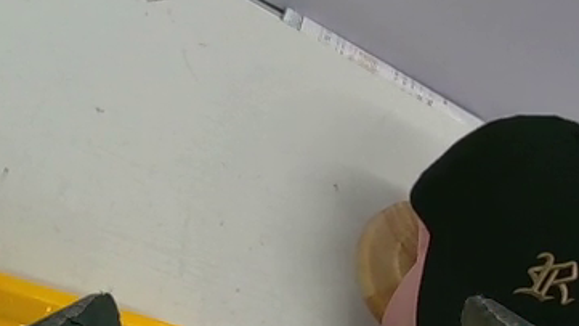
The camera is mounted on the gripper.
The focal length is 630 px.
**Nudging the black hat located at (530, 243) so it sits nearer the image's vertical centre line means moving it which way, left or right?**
left

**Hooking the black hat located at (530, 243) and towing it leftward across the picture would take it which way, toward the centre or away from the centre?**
toward the centre

